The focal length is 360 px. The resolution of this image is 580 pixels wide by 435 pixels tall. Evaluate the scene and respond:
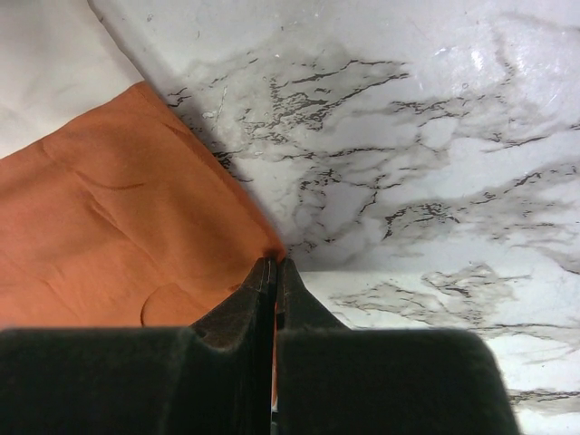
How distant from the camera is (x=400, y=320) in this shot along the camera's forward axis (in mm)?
159

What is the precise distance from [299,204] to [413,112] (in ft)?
0.166

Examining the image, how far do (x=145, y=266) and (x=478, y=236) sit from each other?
0.142 m

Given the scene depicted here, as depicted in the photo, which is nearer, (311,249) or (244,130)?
(244,130)

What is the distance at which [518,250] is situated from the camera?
4.85 inches

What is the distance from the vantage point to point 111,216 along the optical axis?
0.151m

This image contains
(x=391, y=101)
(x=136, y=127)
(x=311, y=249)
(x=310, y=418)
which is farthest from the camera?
(x=311, y=249)

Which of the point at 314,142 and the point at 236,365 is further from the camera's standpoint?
the point at 314,142

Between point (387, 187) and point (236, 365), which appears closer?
point (236, 365)

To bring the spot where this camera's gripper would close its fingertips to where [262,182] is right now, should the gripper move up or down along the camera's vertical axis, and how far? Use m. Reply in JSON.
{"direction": "up", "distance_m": 0.033}

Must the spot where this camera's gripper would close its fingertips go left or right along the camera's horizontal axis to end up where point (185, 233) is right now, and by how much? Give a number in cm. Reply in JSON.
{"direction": "left", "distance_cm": 3.9}

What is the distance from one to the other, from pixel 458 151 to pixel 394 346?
0.301 feet

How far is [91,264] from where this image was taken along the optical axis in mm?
171

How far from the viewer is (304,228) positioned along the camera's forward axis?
0.455 ft

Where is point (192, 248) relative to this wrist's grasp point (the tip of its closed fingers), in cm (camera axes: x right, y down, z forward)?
(-3.7, -0.7, 0.3)

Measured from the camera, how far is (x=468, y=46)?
3.54 inches

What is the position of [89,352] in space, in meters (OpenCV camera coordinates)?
(-0.018, 0.012, 0.032)

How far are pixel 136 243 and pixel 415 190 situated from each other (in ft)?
0.391

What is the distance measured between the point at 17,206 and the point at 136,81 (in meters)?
0.091

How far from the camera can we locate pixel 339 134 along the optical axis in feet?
0.368

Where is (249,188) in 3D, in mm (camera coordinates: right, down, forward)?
(-16, -12, 132)

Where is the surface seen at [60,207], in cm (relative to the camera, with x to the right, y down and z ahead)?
(-10.1, -0.6, 15.3)

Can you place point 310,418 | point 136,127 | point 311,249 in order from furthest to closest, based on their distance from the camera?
1. point 311,249
2. point 136,127
3. point 310,418

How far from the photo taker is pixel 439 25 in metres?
0.089

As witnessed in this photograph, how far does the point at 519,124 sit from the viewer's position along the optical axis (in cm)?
9.8

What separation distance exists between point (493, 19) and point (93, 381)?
0.350ft

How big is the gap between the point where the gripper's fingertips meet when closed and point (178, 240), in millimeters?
44
